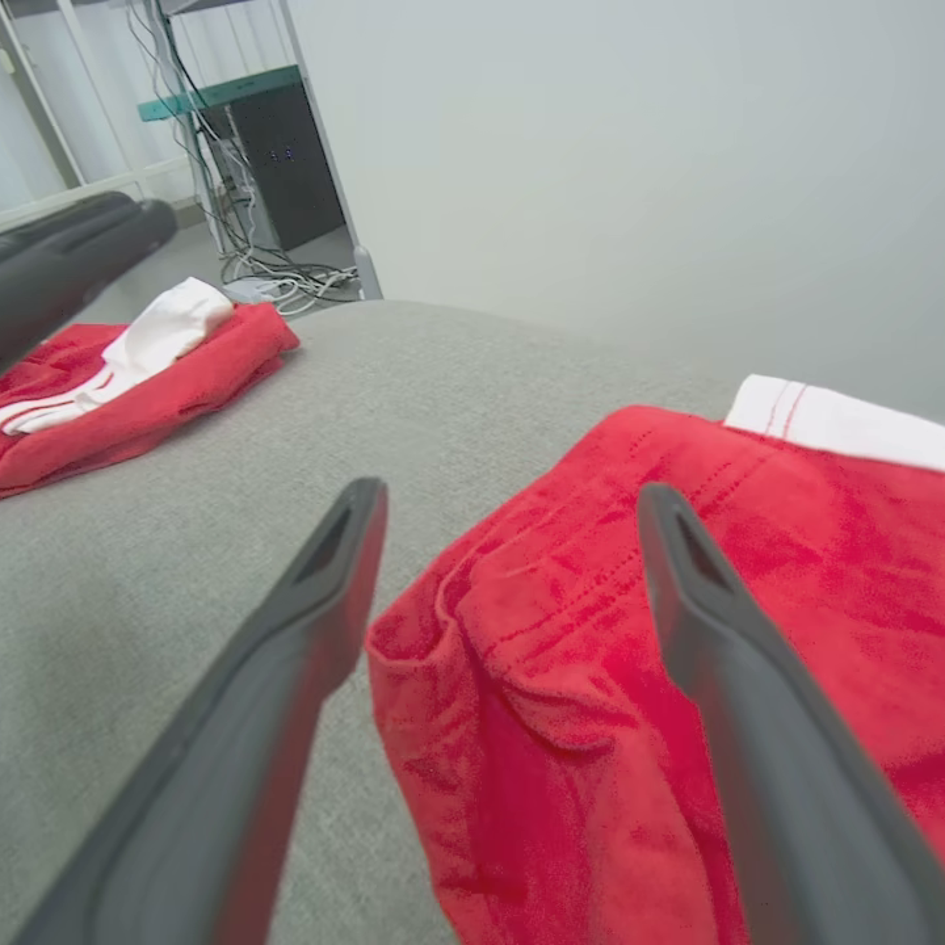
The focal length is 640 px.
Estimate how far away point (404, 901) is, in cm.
14.5
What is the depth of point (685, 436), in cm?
17.0
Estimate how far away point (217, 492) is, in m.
0.31
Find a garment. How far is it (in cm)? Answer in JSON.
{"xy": [188, 310], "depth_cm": 39.4}
